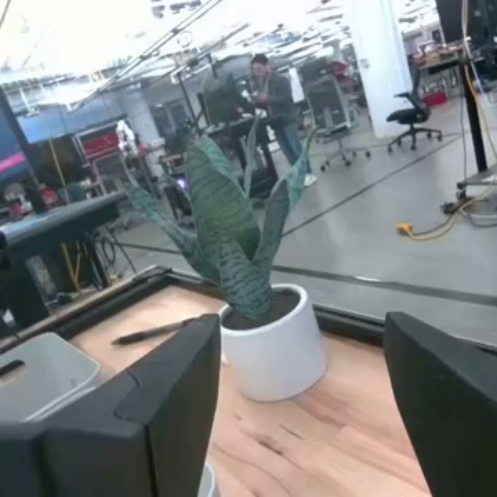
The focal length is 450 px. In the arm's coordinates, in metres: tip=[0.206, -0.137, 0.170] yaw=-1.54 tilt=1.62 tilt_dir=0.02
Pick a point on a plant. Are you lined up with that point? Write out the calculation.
Plant: pixel (228, 250)
Spot straight below the gripper: below the picture
Offset right in the picture ~ -0.051 m
Offset up in the picture ~ 0.254 m
Picture right, in the arm's axes = (cos(yaw), sin(yaw)) = (cos(-1.54), sin(-1.54)) = (0.031, -1.000)
Picture up, in the arm's axes = (-sin(yaw), cos(yaw)) = (1.000, 0.031)
Move = offset right * picture right + offset up * picture up = -0.051 * (0.031, -1.000) + 0.254 * (1.000, 0.031) = (0.252, 0.059) m
Goal = tip + move = (0.206, -0.137) + (0.252, 0.059) = (0.458, -0.078) m
Length of the move = sqrt(0.252**2 + 0.059**2) = 0.259 m
Lined up (within 0.02 m)? 0.259 >= 0.02, so no
